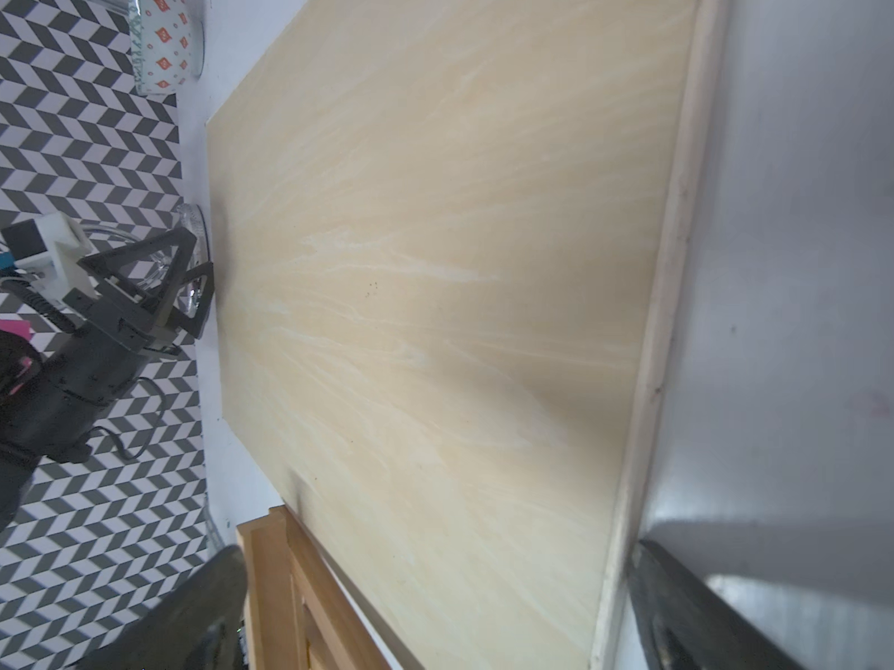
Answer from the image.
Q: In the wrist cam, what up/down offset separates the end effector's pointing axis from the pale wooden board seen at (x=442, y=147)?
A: 0.087 meters up in the wrist view.
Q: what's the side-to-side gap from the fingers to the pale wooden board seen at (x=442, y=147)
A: 0.013 meters right to line up with the pale wooden board seen at (x=442, y=147).
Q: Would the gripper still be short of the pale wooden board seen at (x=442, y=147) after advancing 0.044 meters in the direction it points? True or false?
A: True.
